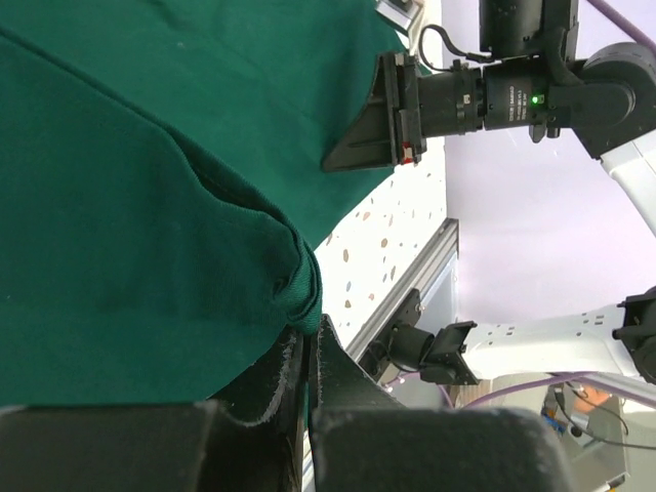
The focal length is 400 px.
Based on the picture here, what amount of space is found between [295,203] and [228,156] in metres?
0.089

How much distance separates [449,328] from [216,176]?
1.609 ft

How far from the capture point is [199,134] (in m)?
0.278

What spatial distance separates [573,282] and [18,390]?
0.814 m

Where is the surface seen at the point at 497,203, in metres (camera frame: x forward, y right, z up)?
(0.732, 0.300, 0.084)

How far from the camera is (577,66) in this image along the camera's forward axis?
0.312 metres

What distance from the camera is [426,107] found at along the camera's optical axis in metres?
0.353

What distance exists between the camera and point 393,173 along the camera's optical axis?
1.784 ft

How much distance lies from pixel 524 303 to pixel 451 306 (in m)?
0.150

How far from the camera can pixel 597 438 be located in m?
0.845

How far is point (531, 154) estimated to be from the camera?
0.648 meters

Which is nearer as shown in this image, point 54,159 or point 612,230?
point 54,159

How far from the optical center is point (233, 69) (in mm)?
300

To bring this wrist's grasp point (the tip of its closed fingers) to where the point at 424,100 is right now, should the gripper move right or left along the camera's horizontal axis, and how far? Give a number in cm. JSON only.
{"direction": "right", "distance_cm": 8.8}

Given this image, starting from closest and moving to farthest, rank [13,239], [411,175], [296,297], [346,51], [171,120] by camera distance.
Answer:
1. [296,297]
2. [13,239]
3. [171,120]
4. [346,51]
5. [411,175]

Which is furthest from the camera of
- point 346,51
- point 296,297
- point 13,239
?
point 346,51

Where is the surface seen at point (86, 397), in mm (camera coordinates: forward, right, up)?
(220, -138, -82)

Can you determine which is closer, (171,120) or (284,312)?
(284,312)

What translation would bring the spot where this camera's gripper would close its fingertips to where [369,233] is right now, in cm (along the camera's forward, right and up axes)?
(38.9, 5.5, 4.6)

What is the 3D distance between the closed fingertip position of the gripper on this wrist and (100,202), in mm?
145

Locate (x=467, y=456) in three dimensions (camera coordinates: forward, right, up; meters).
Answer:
(0.031, 0.010, -0.016)

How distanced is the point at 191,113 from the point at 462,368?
0.465 meters

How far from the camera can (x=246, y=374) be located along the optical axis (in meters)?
0.088

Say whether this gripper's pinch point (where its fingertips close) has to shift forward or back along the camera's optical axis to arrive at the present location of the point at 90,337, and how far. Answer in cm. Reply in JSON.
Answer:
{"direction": "forward", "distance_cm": 7.2}

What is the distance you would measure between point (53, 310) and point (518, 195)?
2.282ft

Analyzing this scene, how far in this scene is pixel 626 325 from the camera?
41.0 centimetres

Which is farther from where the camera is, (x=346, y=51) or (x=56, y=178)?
(x=346, y=51)
